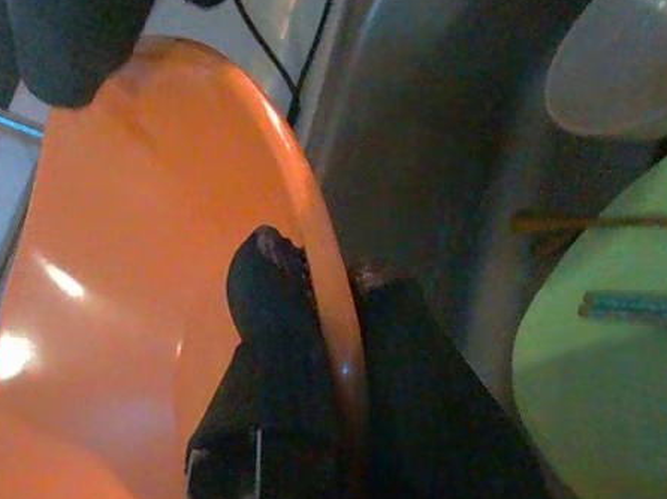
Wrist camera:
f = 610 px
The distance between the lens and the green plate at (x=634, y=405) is 0.322 meters.
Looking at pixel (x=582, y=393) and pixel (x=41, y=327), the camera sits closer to pixel (x=41, y=327).
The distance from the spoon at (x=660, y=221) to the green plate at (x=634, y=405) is 0.101 meters.
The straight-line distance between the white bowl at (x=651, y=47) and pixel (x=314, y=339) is 0.405 meters.
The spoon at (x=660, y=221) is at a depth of 0.345 meters.
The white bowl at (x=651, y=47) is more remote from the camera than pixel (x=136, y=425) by 0.187 meters.
